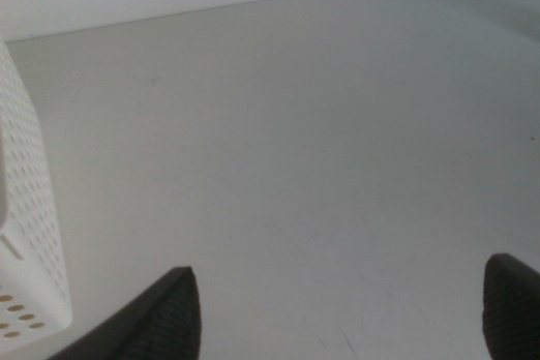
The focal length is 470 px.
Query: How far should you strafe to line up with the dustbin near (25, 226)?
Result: Estimate: 20 cm left.
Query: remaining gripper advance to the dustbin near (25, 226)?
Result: Around 16 cm to go.
